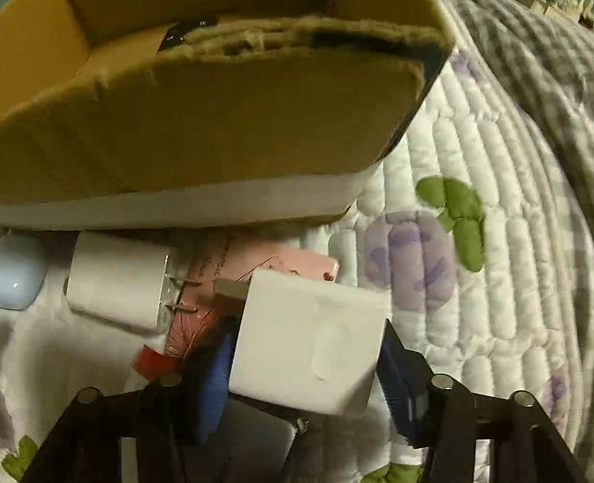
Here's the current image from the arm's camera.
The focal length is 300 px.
Of the adapter at (121, 287) and point (355, 136), the more distant from the viewpoint is the adapter at (121, 287).
Of point (253, 416) and point (332, 265), the more distant from the viewpoint is point (332, 265).
Of point (493, 180) and the white square charger at (307, 342), the more distant from the viewpoint is point (493, 180).
Of point (167, 388) and point (470, 83), the more distant from the viewpoint is point (470, 83).
Measured from the camera, point (460, 295) is 11.2 cm away.
